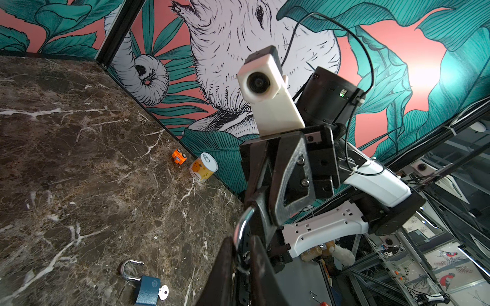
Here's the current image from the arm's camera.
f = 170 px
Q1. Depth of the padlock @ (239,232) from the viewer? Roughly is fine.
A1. 4 inches.

